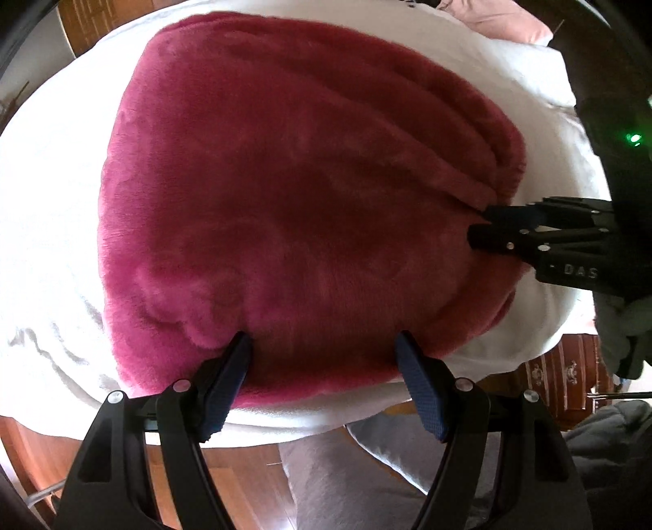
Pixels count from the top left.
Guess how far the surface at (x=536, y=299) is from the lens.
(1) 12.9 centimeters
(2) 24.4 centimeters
2
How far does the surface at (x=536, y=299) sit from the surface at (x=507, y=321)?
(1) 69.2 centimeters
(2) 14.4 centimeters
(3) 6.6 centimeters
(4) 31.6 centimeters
3
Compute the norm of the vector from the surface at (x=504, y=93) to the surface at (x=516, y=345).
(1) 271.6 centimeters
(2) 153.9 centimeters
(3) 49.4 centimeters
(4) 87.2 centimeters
3
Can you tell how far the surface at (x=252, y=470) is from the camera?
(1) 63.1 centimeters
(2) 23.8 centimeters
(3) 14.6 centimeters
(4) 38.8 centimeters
1
